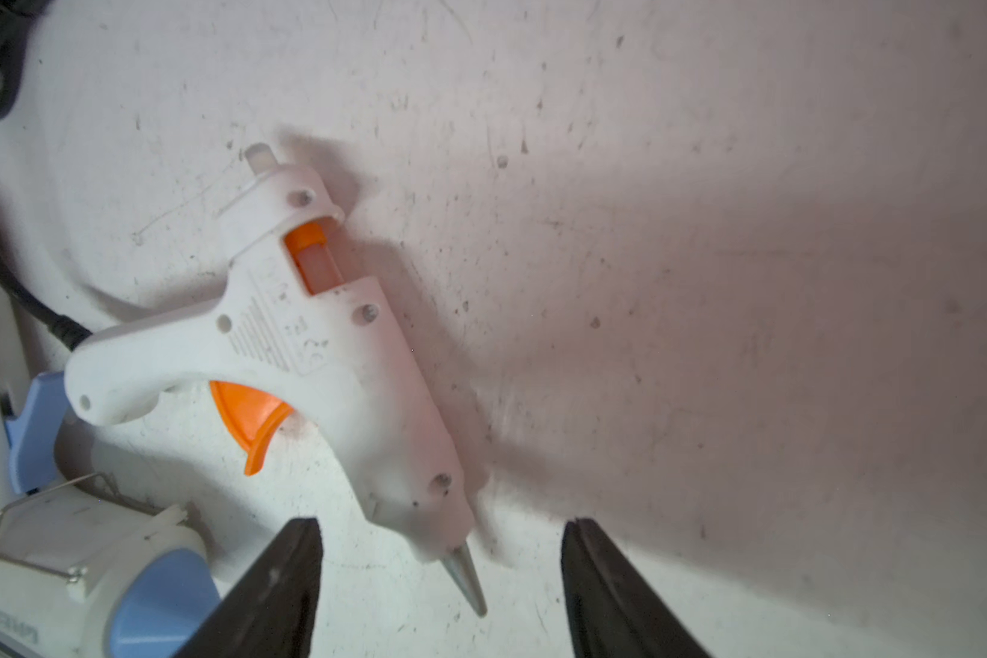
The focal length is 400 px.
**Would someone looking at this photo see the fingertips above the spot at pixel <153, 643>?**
Yes.

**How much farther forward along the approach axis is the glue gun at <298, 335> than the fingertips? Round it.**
3 cm.

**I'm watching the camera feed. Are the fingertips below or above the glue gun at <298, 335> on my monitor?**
Below.

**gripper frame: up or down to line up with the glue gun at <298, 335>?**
Up.

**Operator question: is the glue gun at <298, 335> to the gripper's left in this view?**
Yes.

